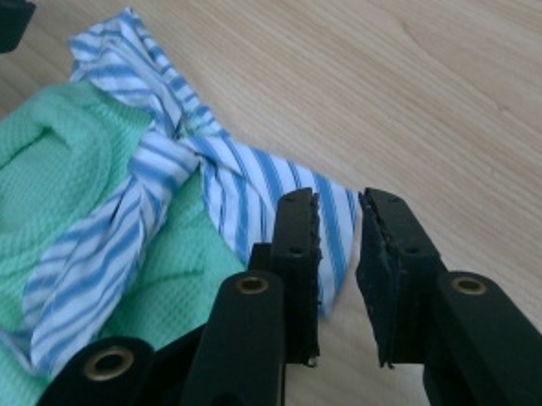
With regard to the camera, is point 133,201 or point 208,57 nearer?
point 133,201

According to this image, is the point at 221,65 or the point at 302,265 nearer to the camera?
the point at 302,265

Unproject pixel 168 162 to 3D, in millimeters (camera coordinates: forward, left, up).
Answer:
(124, 31, 12)

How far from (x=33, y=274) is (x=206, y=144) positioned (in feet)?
0.226

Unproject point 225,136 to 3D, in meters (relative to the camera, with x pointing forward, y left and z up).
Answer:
(0.157, 0.017, 0.026)

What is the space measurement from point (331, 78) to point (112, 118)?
0.300ft

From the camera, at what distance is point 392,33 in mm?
170

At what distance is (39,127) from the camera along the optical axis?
0.169 metres

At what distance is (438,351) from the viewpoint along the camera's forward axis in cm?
7.0

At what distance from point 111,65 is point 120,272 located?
0.081 metres

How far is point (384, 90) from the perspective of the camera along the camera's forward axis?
16.1cm

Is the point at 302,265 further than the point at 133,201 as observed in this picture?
No

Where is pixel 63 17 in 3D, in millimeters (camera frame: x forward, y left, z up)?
(203, 102, 91)

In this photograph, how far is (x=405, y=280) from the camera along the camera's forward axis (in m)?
0.073

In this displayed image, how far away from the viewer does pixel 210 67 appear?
17.9 centimetres

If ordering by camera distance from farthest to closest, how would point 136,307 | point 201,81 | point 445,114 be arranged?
1. point 201,81
2. point 445,114
3. point 136,307

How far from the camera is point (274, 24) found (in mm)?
182

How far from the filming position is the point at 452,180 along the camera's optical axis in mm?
144

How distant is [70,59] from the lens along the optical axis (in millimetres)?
193

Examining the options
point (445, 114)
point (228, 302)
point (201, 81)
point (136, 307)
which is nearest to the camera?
point (228, 302)

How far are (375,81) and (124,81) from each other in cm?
9.9

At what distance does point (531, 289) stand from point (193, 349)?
4.61 inches
